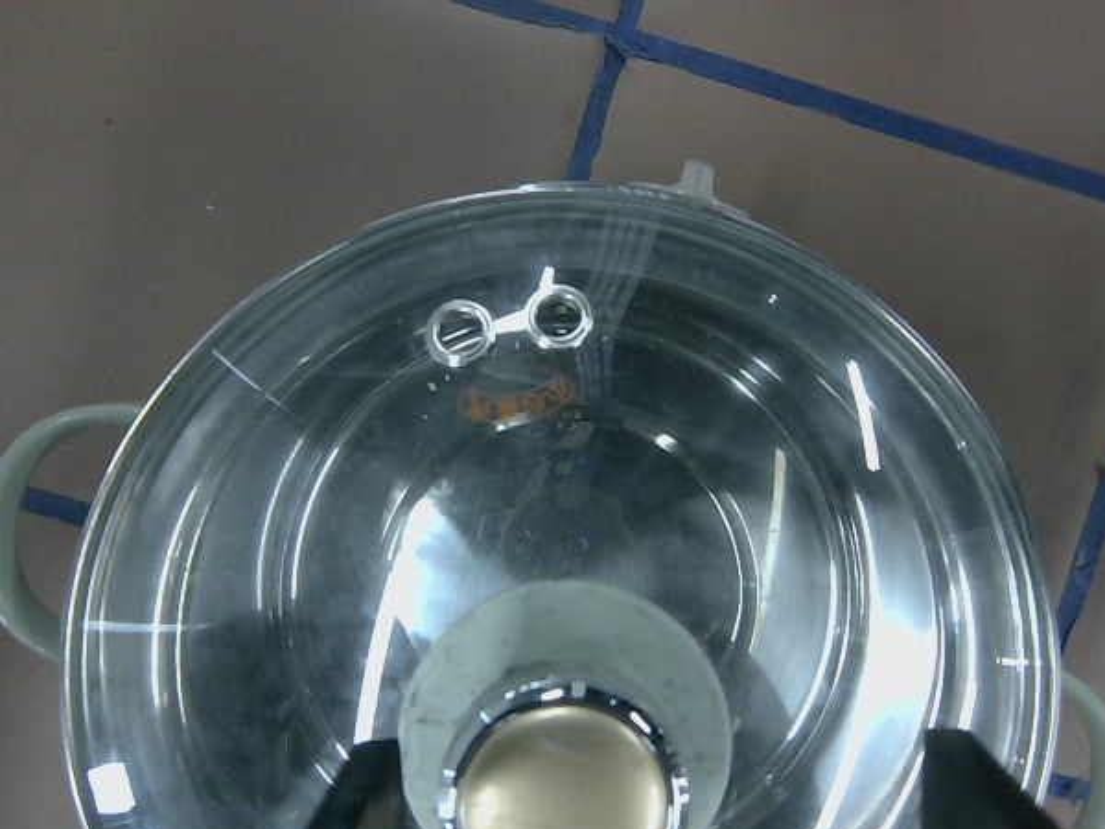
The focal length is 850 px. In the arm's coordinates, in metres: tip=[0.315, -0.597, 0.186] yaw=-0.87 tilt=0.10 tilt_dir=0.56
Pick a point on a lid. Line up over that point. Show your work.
Lid: at (566, 312)
Where the gripper would land: (658, 756)
Gap right in the image ≈ -0.017 m
Gap up in the image ≈ 0.092 m
Image right, in the arm's axes = (cos(yaw), sin(yaw)) = (cos(-0.87), sin(-0.87)) = (0.645, -0.764)
Image up, in the arm's axes = (-sin(yaw), cos(yaw)) = (0.764, 0.645)
Move = gap right × image right + gap up × image up = -0.017 × (0.645, -0.764) + 0.092 × (0.764, 0.645) = (0.059, 0.072) m
Target = tip + move = (0.315, -0.597) + (0.059, 0.072) = (0.374, -0.525) m
Distance to move = √(0.059² + 0.072²) = 0.093 m
Lined up already (within 0.02 m)? 0.093 ≥ 0.02, so no
